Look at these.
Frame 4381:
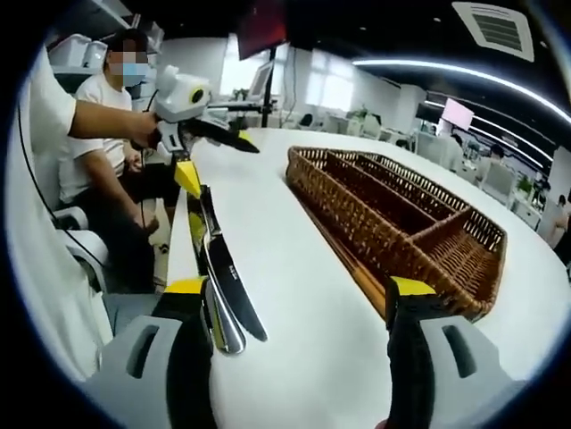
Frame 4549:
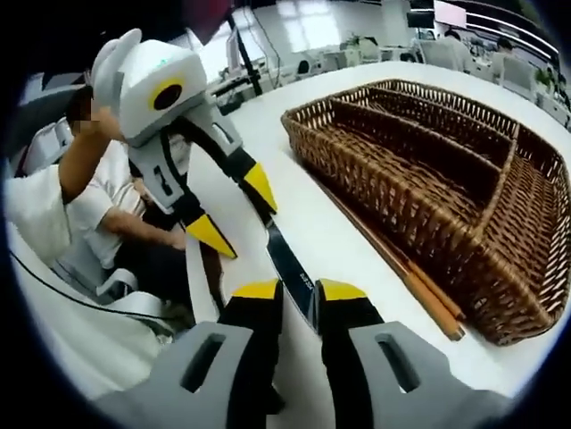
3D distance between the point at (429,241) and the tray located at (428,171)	10.5cm
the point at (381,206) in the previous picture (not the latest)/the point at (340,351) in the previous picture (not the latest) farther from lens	the point at (381,206) in the previous picture (not the latest)
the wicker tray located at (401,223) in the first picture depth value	22.0cm
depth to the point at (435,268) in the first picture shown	10.1cm
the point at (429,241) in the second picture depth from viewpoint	9.6cm
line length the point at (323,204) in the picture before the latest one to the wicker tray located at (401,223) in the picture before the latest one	11.0cm
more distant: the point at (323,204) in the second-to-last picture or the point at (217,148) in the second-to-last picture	the point at (217,148) in the second-to-last picture
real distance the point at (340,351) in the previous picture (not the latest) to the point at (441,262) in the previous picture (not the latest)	17.6cm
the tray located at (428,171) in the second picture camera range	16.2cm
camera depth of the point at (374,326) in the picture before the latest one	11.8cm
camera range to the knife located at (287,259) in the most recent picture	15.1cm
